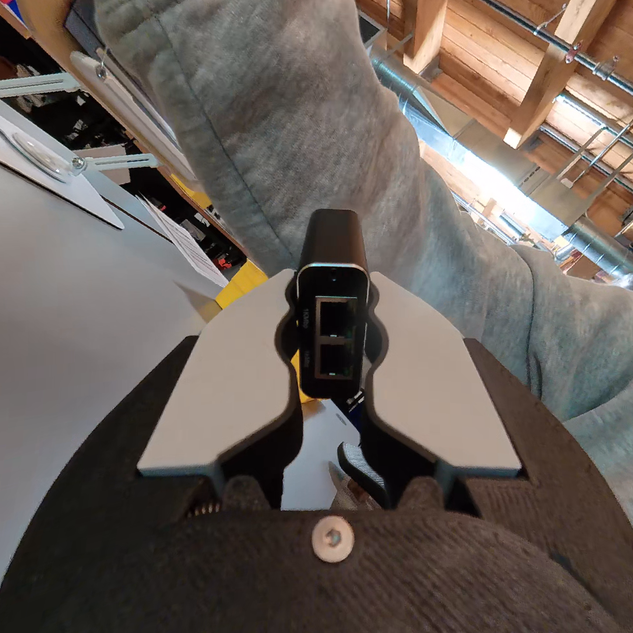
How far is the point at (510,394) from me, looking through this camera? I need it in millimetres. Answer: Its depth is about 75 millimetres.
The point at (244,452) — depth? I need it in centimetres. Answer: 6.8 centimetres, roughly.
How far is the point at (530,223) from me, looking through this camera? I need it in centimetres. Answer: Roughly 275.2 centimetres from the viewpoint.
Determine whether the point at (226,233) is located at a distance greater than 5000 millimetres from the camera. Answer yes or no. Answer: no
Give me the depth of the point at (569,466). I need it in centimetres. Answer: Looks like 6.2 centimetres.
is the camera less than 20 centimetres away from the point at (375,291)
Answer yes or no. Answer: yes
